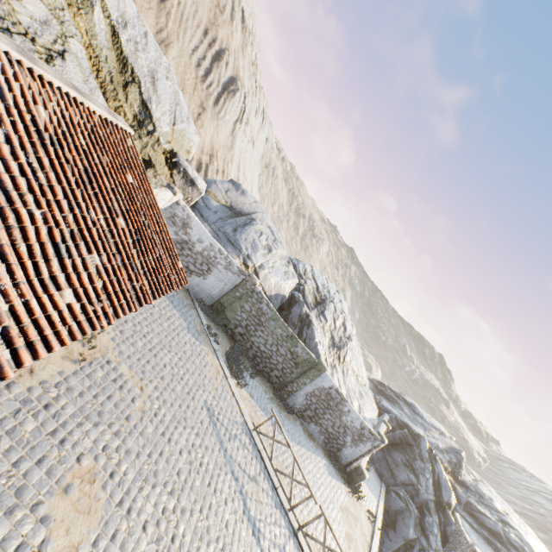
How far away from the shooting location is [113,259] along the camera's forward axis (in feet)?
15.8

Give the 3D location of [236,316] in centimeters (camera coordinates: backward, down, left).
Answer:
(-1551, 230, 221)

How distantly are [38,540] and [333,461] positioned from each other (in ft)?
49.6

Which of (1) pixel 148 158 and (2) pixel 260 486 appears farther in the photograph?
(1) pixel 148 158

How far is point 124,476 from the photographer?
6117 millimetres

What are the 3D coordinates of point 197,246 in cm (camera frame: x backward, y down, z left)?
(-1433, -154, 405)

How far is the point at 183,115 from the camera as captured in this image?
574 inches

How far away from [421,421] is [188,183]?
109 ft

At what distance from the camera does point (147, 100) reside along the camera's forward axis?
39.7ft

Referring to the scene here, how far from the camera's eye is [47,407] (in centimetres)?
574

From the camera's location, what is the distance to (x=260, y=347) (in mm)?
15727

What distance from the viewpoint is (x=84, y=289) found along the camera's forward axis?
404 centimetres

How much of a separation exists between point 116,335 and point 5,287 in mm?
6317

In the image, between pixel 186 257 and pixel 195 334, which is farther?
pixel 186 257

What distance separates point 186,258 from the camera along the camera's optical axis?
14.5m

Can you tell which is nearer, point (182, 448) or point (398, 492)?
point (182, 448)

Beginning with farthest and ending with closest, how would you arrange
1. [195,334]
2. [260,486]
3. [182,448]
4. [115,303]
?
[195,334]
[260,486]
[182,448]
[115,303]

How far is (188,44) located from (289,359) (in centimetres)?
3616

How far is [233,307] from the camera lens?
1543 centimetres

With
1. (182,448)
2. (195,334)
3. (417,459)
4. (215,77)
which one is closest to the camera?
(182,448)

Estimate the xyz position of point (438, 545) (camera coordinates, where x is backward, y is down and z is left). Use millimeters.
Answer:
(-19672, 19211, -11588)

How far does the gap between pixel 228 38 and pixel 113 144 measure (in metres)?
44.0

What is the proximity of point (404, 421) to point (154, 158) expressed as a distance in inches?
1164
